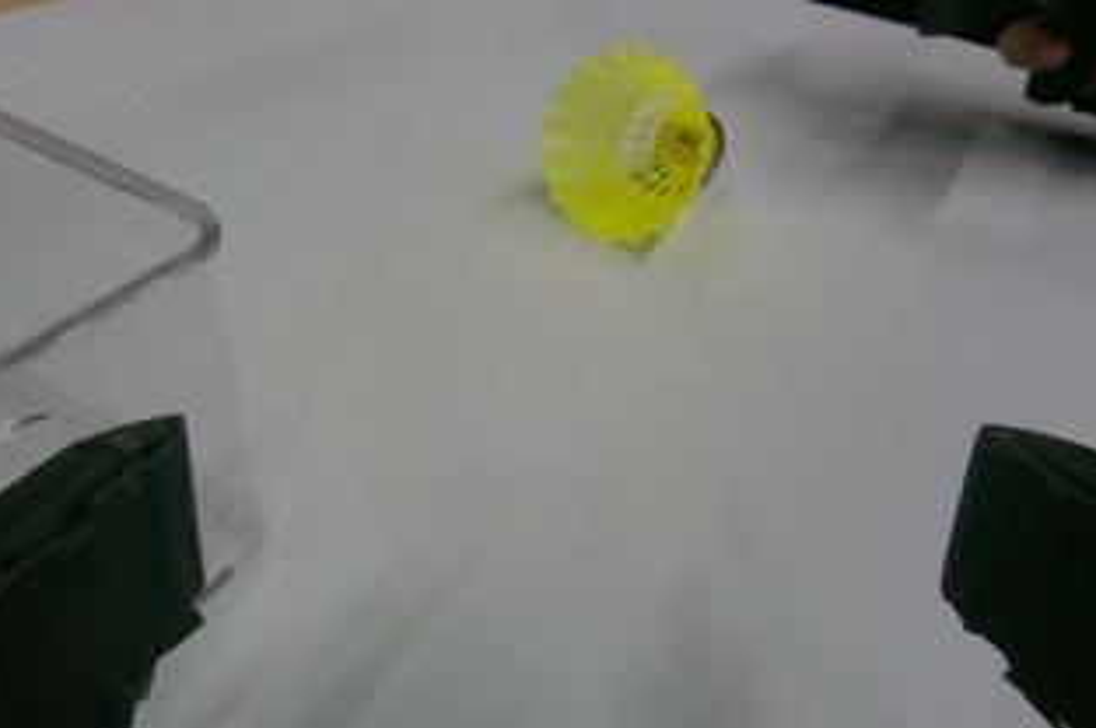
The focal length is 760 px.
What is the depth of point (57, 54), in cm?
34.4
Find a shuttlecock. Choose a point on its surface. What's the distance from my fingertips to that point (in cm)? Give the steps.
Where the fingertips would meet: at (565, 471), depth ≈ 11.4 cm
Shuttlecock: at (628, 141), depth ≈ 28.0 cm
Ahead = object depth - fingertip depth = 28.0 - 11.4 = 16.6 cm
Right of the fingertips ≈ 3.7 cm
Down from the fingertips ≈ -11.0 cm
Straight-line distance = √(ahead² + right² + down²) = √(16.6² + 3.7² + (-11.0)²) = 20.3 cm
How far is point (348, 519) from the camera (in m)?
0.178
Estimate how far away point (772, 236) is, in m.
0.292
